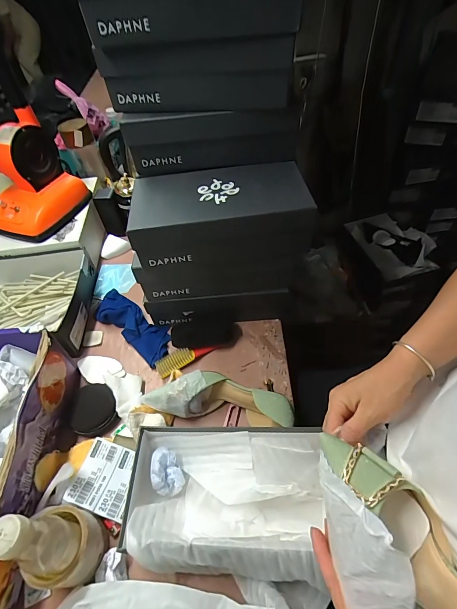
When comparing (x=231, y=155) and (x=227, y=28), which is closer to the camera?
(x=227, y=28)

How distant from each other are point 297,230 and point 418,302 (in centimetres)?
72.4

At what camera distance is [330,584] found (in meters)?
0.289

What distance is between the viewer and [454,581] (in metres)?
0.278

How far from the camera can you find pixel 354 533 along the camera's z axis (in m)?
0.274

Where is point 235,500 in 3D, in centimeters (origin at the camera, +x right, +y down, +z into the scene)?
(1.0, 28.0, 47.0)

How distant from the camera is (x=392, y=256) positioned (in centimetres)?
103.2

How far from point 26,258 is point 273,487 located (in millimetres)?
741

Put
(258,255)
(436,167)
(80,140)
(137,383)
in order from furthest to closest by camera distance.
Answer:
(436,167) > (80,140) > (137,383) > (258,255)

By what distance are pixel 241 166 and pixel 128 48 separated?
0.794ft

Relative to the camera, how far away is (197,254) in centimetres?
56.2

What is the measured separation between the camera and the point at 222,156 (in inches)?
23.54

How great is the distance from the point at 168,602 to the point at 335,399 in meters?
0.294

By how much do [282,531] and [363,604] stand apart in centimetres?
21.9

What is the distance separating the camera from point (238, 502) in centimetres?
46.9

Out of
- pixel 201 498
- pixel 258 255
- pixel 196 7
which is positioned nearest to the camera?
pixel 196 7

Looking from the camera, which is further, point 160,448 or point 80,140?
point 80,140

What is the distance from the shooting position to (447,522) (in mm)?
268

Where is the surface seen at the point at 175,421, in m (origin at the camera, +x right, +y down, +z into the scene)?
(-0.097, 0.213, 0.600)

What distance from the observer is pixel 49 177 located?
2.628 ft

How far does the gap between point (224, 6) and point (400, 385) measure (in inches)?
19.52

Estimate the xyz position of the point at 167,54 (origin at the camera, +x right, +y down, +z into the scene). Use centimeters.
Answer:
(-8.7, -35.9, 47.4)

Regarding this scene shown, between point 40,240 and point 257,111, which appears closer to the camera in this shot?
point 257,111
